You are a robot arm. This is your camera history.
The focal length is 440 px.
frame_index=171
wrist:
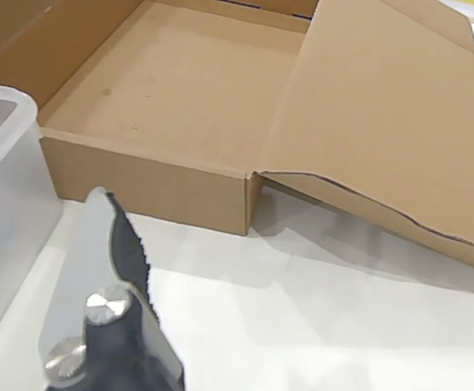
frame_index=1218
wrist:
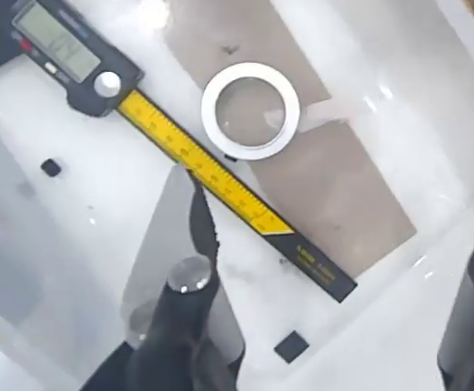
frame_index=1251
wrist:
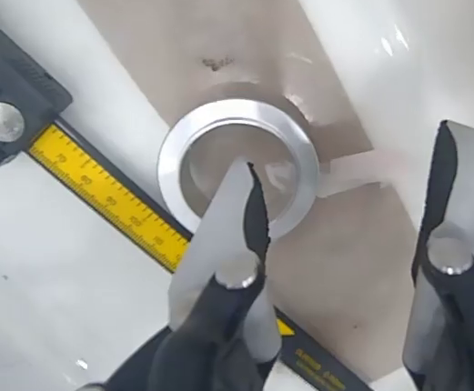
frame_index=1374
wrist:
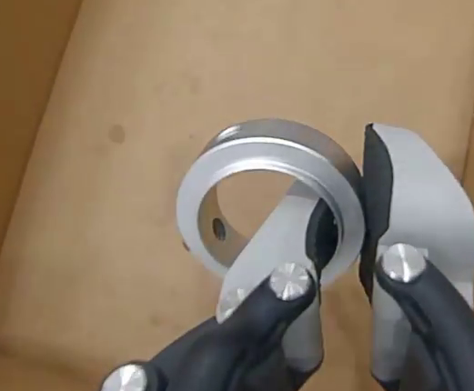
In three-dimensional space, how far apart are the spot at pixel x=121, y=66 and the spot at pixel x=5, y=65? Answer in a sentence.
The Euclidean distance from the spot at pixel x=121, y=66 to the spot at pixel x=5, y=65 measures 1.8 inches.
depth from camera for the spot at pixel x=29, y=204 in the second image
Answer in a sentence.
Seen from the camera, the spot at pixel x=29, y=204 in the second image lies at a depth of 9.7 inches.
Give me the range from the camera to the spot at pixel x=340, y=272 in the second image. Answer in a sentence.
Looking through the camera, the spot at pixel x=340, y=272 in the second image is about 9.8 inches away.
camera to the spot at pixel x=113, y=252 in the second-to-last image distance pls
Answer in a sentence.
From where the picture was taken, the spot at pixel x=113, y=252 in the second-to-last image is about 6.7 inches away.
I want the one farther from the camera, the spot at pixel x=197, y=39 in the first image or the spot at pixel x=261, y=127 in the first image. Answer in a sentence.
Comparing the spot at pixel x=197, y=39 in the first image with the spot at pixel x=261, y=127 in the first image, the object at greater depth is the spot at pixel x=197, y=39 in the first image.
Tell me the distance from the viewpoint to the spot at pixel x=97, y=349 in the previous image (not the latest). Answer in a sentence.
The depth at the spot at pixel x=97, y=349 in the previous image (not the latest) is 7.4 inches.
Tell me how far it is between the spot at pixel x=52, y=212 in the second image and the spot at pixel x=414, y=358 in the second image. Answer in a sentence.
distance from the spot at pixel x=52, y=212 in the second image to the spot at pixel x=414, y=358 in the second image is roughly 9.0 inches
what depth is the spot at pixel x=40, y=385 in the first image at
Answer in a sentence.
In camera coordinates, the spot at pixel x=40, y=385 in the first image has a depth of 10.8 inches.
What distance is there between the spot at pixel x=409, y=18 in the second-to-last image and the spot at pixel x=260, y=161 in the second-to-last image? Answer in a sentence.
In the real scene, the spot at pixel x=409, y=18 in the second-to-last image and the spot at pixel x=260, y=161 in the second-to-last image are separated by 2.7 inches, point to point.
